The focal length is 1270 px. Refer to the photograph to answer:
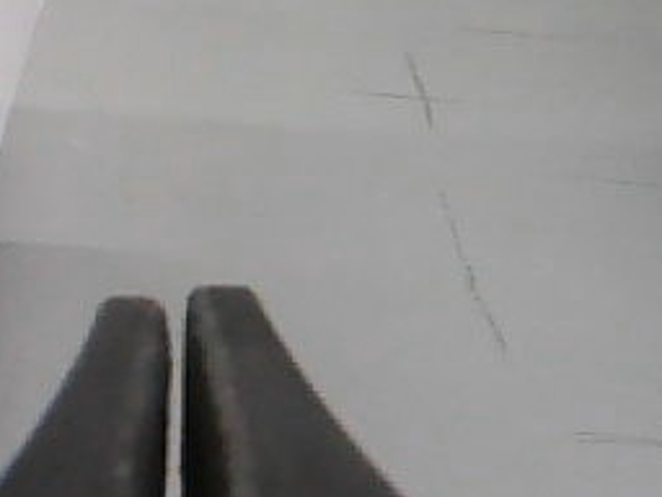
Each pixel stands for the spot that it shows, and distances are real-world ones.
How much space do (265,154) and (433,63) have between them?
2.011 feet

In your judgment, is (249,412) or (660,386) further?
(660,386)

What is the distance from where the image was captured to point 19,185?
6.667 ft

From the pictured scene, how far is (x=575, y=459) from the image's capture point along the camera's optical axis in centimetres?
167.4

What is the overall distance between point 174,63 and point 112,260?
2.485 ft

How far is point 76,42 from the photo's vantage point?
255.7cm

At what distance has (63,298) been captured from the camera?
178.8cm

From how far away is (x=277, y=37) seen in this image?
2.724 meters

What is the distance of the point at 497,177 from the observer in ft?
7.525

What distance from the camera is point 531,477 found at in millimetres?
1631

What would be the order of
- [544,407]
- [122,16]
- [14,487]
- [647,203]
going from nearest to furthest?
[14,487] → [544,407] → [647,203] → [122,16]

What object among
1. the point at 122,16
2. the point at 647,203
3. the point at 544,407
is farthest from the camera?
the point at 122,16

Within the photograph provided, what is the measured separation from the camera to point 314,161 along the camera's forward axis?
2.247 metres

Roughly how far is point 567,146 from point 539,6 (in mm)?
763

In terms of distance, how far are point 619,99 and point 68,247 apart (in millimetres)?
1276

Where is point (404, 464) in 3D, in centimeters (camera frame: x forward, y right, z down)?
(161.3, 8.4, 25.4)

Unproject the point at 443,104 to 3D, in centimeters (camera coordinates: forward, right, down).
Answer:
(253.2, 22.0, -28.1)

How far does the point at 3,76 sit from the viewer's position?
1442 millimetres

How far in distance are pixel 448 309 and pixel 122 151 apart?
0.641 metres

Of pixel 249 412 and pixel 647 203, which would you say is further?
pixel 647 203

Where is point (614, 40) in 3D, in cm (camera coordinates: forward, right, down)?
(295.7, 63.7, -47.4)

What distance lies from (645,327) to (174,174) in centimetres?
76.5

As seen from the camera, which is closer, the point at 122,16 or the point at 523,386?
the point at 523,386
